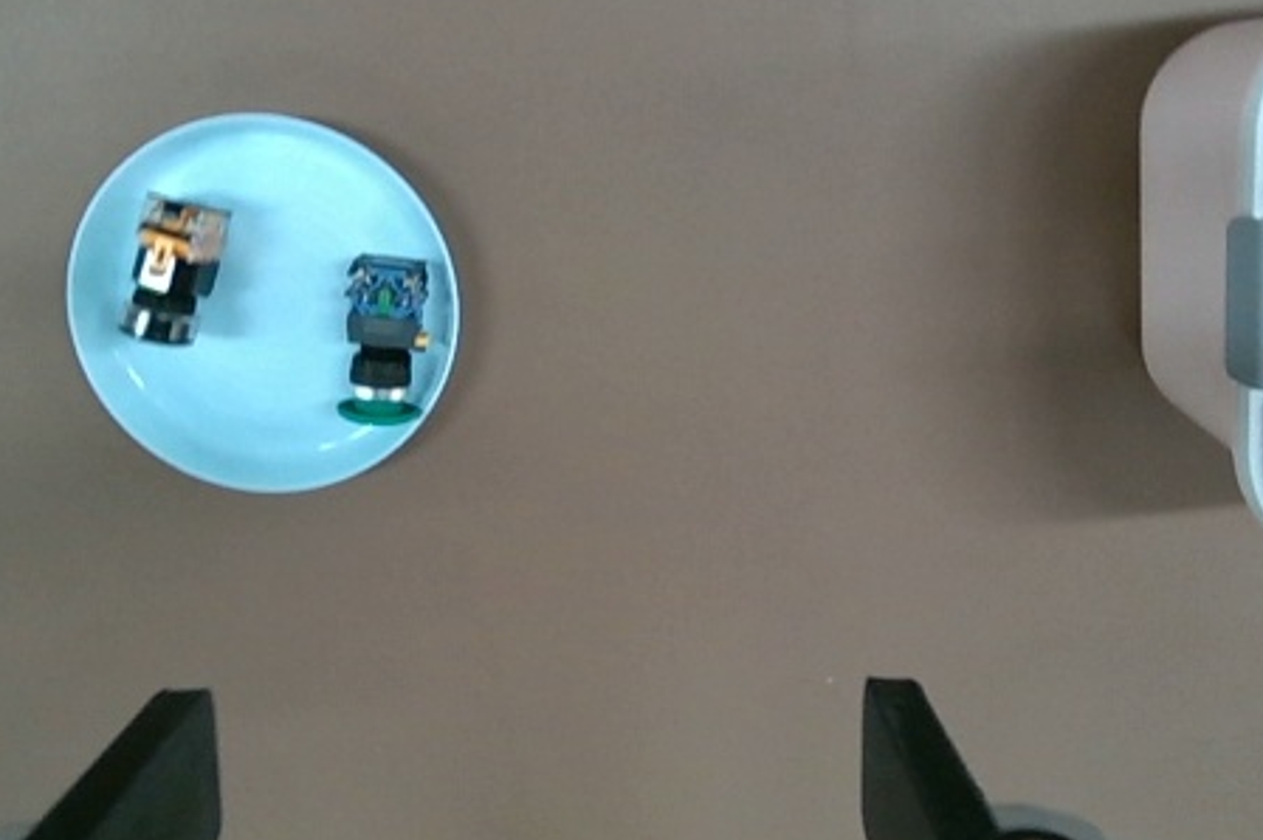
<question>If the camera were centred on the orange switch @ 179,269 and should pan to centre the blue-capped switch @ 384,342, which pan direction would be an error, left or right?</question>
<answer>Left</answer>
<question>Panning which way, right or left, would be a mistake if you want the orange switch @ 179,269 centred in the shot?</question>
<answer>Right</answer>
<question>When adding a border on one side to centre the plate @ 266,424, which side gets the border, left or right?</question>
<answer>Left</answer>
